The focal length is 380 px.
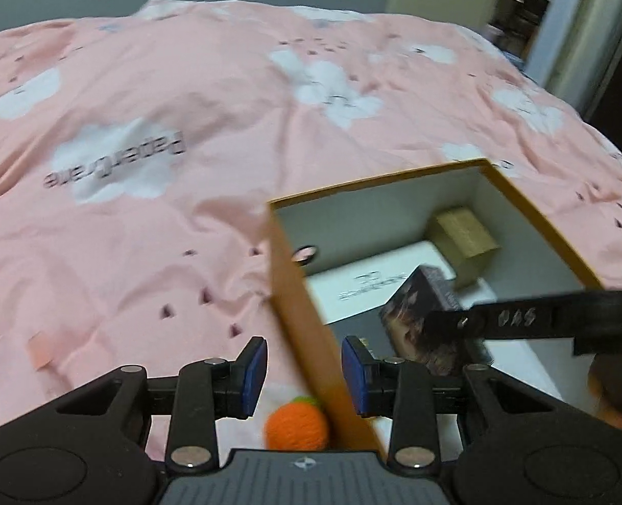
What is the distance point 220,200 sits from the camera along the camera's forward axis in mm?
361

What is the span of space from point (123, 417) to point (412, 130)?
1.628 ft

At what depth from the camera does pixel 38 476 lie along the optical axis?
4.5 centimetres

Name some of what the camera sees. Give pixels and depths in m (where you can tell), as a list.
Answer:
- orange box (298, 282)
- doorway (609, 17)
- pink cloud-print bedspread (124, 170): 0.355 m
- orange knitted ball (298, 427): 0.217 m

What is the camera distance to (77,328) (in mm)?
252

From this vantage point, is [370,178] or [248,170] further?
[248,170]

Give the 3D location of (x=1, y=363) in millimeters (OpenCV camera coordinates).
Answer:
(-205, 74, 183)

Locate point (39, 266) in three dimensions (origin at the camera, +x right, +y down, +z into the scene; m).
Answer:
(-0.238, 0.012, 0.274)

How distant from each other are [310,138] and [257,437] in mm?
304

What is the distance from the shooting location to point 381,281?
31.3cm

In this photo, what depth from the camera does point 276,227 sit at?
24.0 cm

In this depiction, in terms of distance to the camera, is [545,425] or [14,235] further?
[14,235]

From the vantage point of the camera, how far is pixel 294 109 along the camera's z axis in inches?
16.77

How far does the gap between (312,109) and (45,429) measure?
17.08 inches

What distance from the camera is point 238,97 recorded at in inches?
15.64

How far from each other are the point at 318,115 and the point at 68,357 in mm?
359

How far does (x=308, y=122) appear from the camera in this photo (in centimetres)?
41.7

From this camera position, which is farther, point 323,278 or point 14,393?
point 323,278
